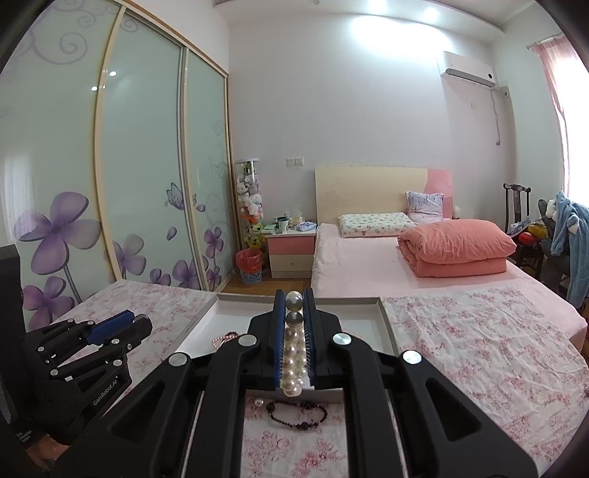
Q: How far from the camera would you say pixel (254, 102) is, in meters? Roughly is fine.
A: About 2.1 m.
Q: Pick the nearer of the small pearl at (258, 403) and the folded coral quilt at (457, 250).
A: The small pearl.
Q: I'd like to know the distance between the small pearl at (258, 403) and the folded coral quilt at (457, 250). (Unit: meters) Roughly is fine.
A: About 1.2 m.
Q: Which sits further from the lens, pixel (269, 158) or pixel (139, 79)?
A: Pixel (269, 158).
